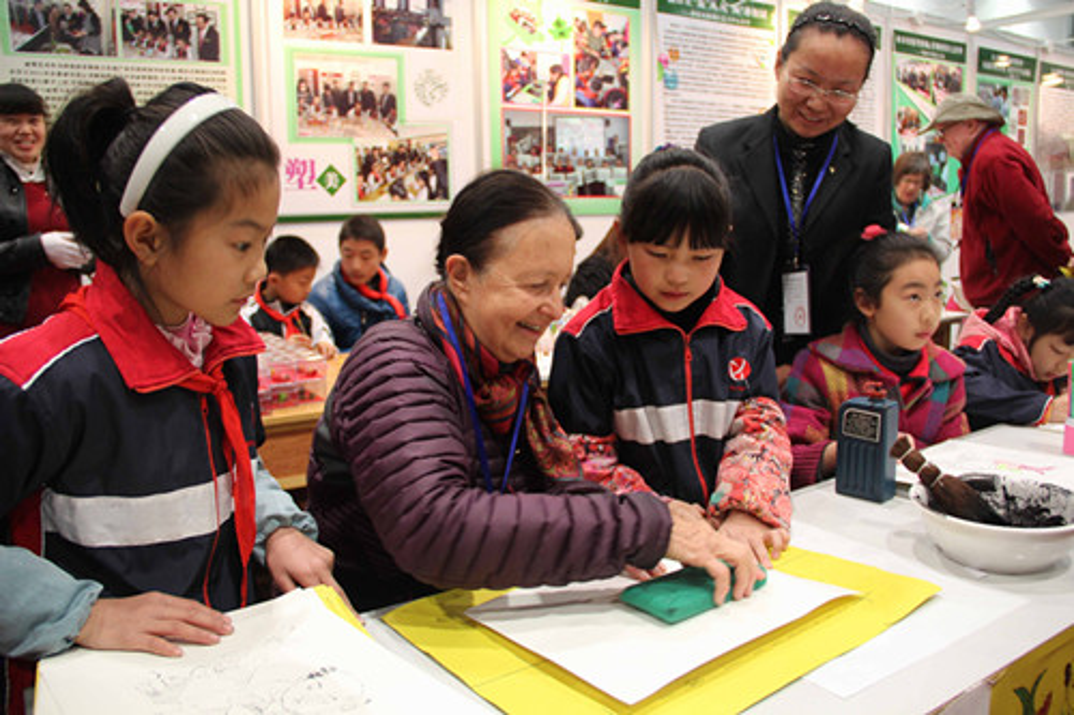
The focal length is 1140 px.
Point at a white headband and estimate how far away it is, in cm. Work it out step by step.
Position in the image: (168, 144)
Edges: (121, 215), (213, 93)
Apparent size = sqrt((213 - 121)**2 + (215 - 93)**2) = 153 px
Physical size ~ 16.2 cm
Depth = focal length * physical size / apparent size = 1140 * 16.2 / 153 = 120.7 cm
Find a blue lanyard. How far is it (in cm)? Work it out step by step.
Position in the image: (473, 409)
Edges: (443, 297), (505, 490)
Apparent size = sqrt((505 - 443)**2 + (490 - 297)**2) = 203 px
Physical size ~ 25.0 cm
Depth = focal length * physical size / apparent size = 1140 * 25.0 / 203 = 140.4 cm
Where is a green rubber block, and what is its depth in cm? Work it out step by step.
Position in the image: (677, 593)
Edges: (621, 600), (765, 582)
Apparent size = sqrt((765 - 621)**2 + (600 - 582)**2) = 145 px
Physical size ~ 15.7 cm
Depth = focal length * physical size / apparent size = 1140 * 15.7 / 145 = 123.4 cm
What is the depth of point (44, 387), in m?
1.147
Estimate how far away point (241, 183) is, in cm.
122.9
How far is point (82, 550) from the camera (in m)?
1.207
